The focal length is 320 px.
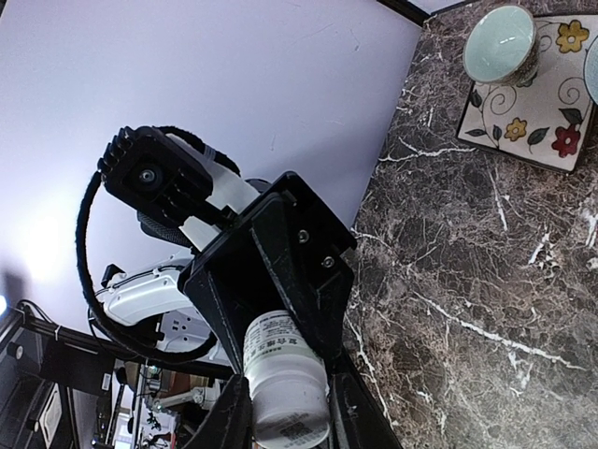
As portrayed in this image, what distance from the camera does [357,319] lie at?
0.568 metres

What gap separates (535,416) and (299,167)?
0.599m

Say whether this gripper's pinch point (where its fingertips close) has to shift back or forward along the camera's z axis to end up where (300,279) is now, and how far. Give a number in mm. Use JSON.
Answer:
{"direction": "forward", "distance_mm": 36}

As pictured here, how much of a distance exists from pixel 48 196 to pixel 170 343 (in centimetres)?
43.8

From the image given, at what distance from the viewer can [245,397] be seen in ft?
0.257

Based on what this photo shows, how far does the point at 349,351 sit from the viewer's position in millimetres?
558

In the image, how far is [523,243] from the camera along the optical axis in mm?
292

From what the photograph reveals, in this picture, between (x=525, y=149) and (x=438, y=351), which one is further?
(x=438, y=351)

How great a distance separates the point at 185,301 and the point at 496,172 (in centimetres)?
41.5

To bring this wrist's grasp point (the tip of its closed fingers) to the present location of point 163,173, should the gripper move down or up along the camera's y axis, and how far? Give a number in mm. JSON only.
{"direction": "up", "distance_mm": 76}

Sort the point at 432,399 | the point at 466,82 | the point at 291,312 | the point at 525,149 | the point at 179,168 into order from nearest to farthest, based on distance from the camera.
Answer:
1. the point at 291,312
2. the point at 179,168
3. the point at 525,149
4. the point at 432,399
5. the point at 466,82

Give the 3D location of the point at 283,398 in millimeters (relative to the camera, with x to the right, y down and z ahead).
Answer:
(-2, 52, 87)

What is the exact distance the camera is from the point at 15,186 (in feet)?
1.741

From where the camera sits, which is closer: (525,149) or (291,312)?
(291,312)

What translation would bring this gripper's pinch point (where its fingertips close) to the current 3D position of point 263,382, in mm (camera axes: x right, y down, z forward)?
(-9, -2, 0)

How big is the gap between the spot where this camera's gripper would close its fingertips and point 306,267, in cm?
7.8

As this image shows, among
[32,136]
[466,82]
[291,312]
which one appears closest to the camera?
[291,312]

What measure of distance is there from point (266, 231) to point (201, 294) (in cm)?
4.7

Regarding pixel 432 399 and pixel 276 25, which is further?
pixel 276 25

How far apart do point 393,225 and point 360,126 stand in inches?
9.98

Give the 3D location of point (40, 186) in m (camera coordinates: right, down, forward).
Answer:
(-0.545, -0.084, 0.550)

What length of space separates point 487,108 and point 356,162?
0.350 meters

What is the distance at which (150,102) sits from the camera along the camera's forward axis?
565 millimetres

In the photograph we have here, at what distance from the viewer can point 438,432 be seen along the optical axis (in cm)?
31.3

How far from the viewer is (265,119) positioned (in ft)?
2.060

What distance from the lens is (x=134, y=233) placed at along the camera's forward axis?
62.9cm

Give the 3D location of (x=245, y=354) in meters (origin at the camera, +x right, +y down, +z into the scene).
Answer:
(-0.017, 0.050, 0.117)
